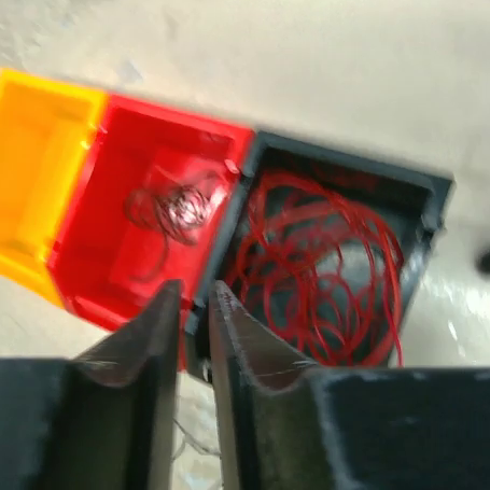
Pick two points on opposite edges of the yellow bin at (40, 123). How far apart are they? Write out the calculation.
True span ≈ 17.8 cm
Edges: (0, 273), (43, 79)
Span in pixels = √((43 - 0)² + (273 - 79)²) = 199 px
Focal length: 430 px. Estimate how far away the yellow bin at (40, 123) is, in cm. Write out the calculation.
Distance from the camera = focal length · true span / span in pixels = 430 · 17.8 / 199 = 38.5 cm
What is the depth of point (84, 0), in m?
0.45
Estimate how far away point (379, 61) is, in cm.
32.9
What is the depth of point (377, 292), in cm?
30.0
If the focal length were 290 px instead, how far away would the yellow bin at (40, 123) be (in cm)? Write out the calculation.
Distance from the camera = focal length · true span / span in pixels = 290 · 17.8 / 199 = 25.9 cm
